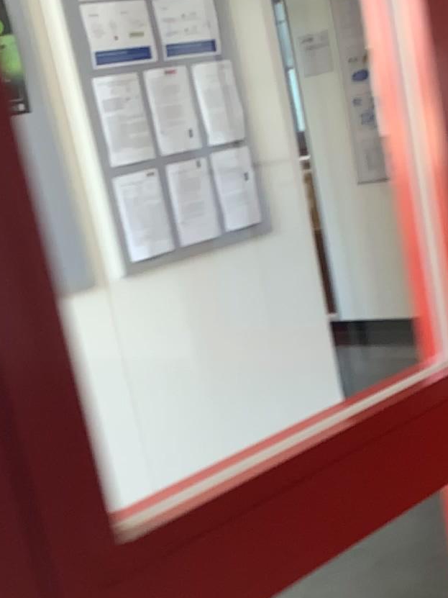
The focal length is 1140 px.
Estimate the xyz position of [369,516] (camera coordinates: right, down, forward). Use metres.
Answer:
(0.11, 0.16, 0.85)

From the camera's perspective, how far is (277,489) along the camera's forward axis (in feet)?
2.59

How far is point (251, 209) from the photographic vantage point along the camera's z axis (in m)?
4.65

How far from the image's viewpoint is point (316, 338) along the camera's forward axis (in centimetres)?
498

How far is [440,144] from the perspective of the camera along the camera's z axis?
95 cm

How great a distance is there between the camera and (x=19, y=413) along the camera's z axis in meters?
0.64

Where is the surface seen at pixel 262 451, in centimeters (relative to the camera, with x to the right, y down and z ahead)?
(3, 11, 80)

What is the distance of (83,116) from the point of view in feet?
13.1

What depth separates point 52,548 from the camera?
658 millimetres

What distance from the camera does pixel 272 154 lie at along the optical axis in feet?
15.6

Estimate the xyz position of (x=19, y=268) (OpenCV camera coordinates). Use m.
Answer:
(-0.11, -0.02, 0.64)

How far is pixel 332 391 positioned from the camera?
195 inches
